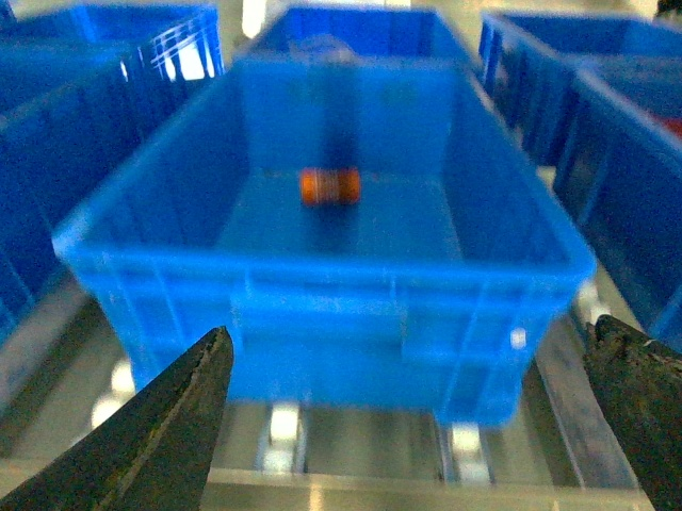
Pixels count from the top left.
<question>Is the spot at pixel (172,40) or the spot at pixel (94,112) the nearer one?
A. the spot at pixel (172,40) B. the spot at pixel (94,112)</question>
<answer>B</answer>
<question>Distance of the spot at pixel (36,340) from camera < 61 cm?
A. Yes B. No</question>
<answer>A</answer>
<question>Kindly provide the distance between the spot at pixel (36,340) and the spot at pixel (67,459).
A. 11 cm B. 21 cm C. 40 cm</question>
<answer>C</answer>
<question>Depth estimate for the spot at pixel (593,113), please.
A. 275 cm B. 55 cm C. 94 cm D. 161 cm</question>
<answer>B</answer>
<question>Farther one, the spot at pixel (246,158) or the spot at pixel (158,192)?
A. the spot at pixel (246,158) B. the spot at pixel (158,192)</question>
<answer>A</answer>
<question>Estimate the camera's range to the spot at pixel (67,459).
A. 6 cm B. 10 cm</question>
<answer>A</answer>
